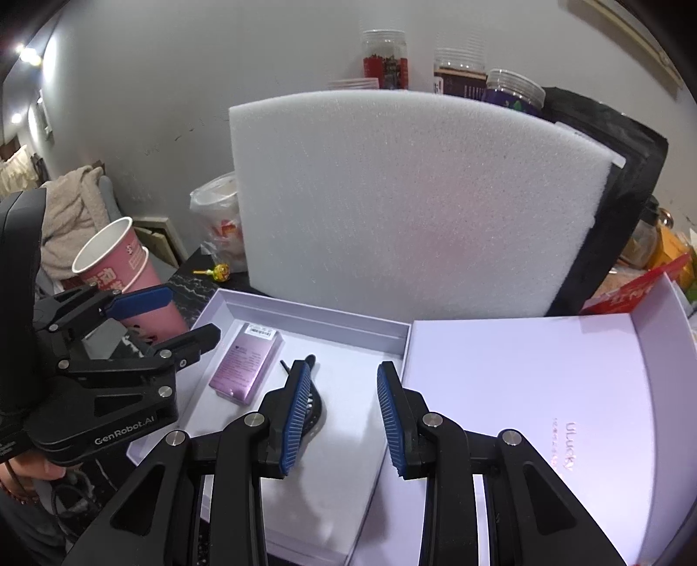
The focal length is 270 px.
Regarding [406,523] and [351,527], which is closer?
[406,523]

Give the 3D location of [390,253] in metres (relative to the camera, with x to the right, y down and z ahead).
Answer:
(0.039, -0.037, 0.222)

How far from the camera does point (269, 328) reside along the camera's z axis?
29.3 centimetres

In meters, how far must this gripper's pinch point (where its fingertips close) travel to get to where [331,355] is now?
0.157

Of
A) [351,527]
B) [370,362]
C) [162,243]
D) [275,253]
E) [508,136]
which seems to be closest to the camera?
[508,136]

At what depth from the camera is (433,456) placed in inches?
2.43

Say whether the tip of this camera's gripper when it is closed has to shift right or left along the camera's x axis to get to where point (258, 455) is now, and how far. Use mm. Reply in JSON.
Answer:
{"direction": "left", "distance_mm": 26}

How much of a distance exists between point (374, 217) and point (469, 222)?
0.075 meters

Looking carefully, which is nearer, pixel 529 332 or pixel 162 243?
pixel 529 332

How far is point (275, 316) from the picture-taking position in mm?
290

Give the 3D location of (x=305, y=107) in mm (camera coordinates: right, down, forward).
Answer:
(-31, -153, 175)

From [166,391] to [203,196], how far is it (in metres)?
0.292

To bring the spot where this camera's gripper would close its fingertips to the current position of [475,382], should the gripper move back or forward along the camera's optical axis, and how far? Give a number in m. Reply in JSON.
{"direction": "forward", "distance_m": 0.043}

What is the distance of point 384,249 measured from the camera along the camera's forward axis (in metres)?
0.223

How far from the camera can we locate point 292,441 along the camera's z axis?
7.6 centimetres

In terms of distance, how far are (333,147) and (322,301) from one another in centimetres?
17.1

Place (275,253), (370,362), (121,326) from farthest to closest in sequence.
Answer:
(121,326)
(275,253)
(370,362)

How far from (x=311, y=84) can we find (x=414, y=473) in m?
0.473

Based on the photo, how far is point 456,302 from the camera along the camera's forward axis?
8.56 inches

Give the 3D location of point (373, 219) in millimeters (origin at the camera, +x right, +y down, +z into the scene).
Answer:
(24, -63, 210)

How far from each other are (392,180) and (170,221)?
2.889 feet

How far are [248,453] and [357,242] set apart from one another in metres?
0.198

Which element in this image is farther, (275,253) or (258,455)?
(275,253)

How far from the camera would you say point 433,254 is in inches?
7.97

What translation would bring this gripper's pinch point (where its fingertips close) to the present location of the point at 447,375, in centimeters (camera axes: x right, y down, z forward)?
(7.7, 2.3, 5.7)

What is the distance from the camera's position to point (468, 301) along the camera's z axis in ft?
0.689

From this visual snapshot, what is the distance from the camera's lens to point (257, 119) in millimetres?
205
